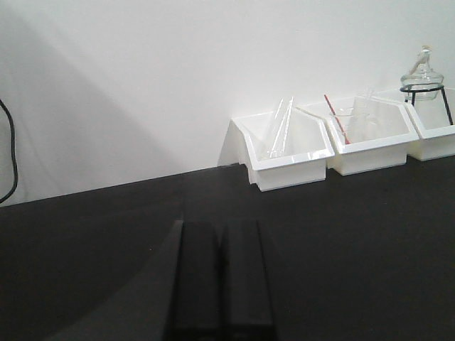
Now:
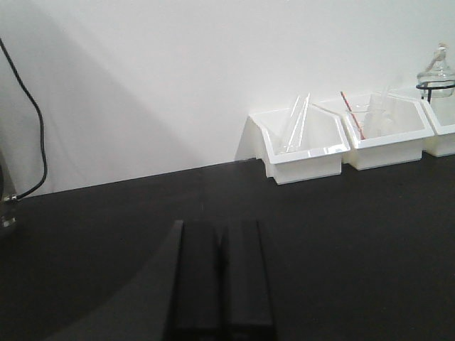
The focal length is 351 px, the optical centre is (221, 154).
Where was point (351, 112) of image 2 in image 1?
[335, 116]
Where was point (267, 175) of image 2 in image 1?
[250, 182]
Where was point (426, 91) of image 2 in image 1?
[410, 94]
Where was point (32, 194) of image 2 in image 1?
[3, 204]
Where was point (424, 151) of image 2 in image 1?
[408, 155]
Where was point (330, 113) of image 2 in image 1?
[313, 117]
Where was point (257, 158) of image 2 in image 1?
[240, 163]
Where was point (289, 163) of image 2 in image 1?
[272, 169]
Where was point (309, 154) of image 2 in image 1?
[293, 160]
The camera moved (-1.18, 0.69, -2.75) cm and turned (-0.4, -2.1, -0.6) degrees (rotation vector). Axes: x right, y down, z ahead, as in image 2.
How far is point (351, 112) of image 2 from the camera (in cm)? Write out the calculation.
Match in image 1: (335, 116)
Lens distortion: small
Corrected for the turn = (335, 116) rotated by (0.4, 2.1, 0.6) degrees = (350, 114)
Disparity in y = 114 - 112 = 2 px, too small to triangulate
Depth ~ 86.8 cm
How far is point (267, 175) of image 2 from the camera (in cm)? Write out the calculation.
Match in image 1: (250, 182)
Lens distortion: small
Corrected for the turn = (250, 182) rotated by (0.4, 2.1, 0.6) degrees = (263, 180)
Disparity in y = 180 - 175 = 5 px, too small to triangulate
Depth ~ 75.5 cm
